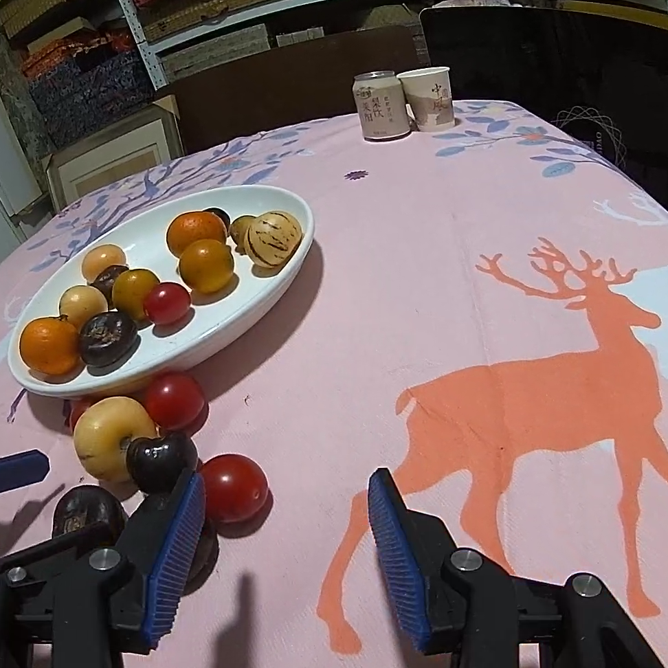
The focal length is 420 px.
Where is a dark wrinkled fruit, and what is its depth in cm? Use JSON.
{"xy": [107, 336], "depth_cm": 25.8}
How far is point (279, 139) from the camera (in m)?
0.585
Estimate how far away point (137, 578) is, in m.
0.071
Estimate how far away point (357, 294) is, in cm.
25.9
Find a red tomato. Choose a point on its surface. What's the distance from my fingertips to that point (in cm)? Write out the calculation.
Where the fingertips would meet: pixel (291, 489), depth ≈ 12.9 cm
Red tomato: pixel (237, 491), depth ≈ 15.9 cm
Forward = object depth − fingertip depth = 15.9 − 12.9 = 3.0 cm
Right of the fingertips ≈ -2.1 cm
Down from the fingertips ≈ 1.0 cm
Straight-line distance = √(forward² + right² + down²) = √(3.0² + (-2.1)² + 1.0²) = 3.8 cm
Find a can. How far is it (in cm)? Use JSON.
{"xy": [379, 94], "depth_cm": 43.5}
